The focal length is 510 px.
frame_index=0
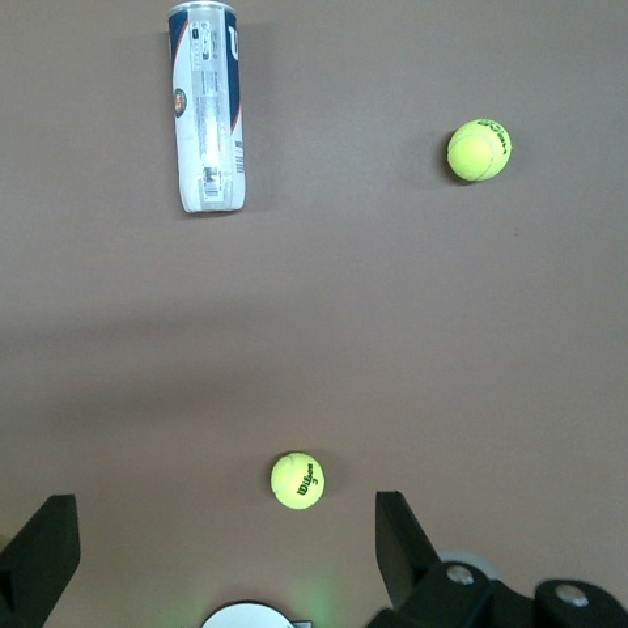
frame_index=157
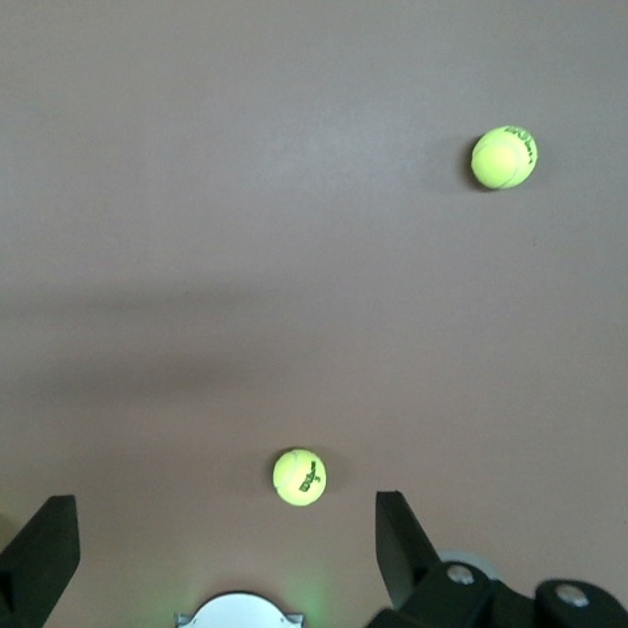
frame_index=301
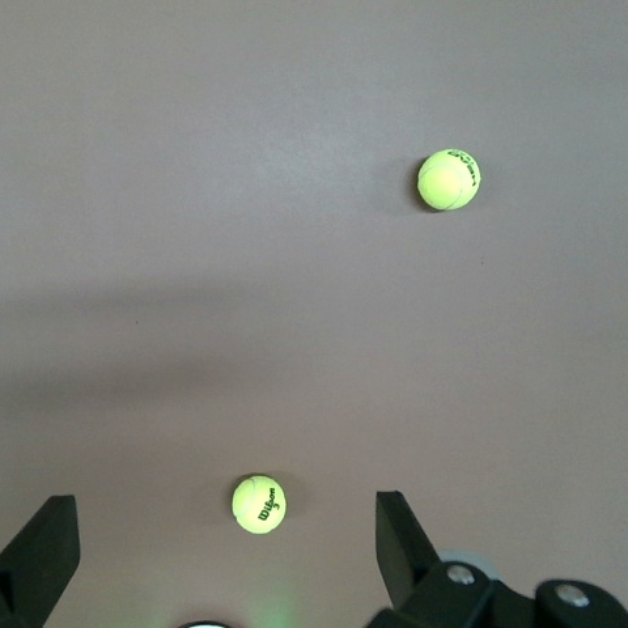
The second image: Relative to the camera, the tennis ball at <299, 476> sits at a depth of 62.9 cm.
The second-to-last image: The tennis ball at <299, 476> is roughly 7.0 cm across.
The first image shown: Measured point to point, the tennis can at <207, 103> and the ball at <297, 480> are 45.0 cm apart.
